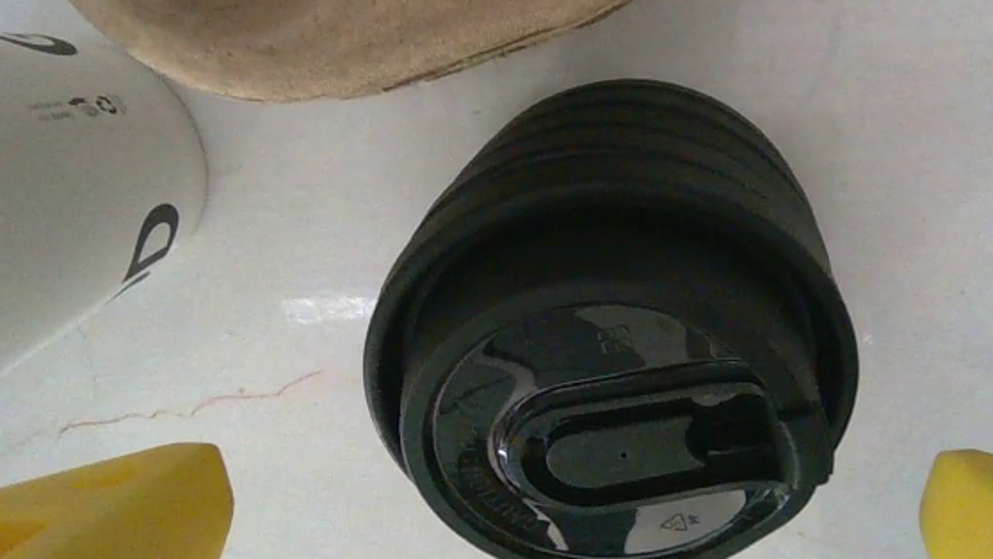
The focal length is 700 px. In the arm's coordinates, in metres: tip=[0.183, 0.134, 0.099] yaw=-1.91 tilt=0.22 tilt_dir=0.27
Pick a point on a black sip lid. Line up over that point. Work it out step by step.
Black sip lid: pixel (611, 356)
Spot straight below the gripper: (590, 411)
Error right in the image: about 0.004 m
Error up in the image: about 0.011 m
Image right, in the arm's axes = (cos(yaw), sin(yaw)) = (cos(-1.91), sin(-1.91)) = (-0.333, -0.943)
Image up, in the arm's axes = (-sin(yaw), cos(yaw)) = (0.943, -0.333)
Move = error right * image right + error up * image up = 0.004 * (-0.333, -0.943) + 0.011 * (0.943, -0.333) = (0.009, -0.007) m
New position = tip + move = (0.183, 0.134) + (0.009, -0.007) = (0.192, 0.127) m
Distance to move = sqrt(0.009^2 + (-0.007)^2) = 0.011 m
Lined up before moving (within 0.02 m)? 0.011 < 0.02, so yes
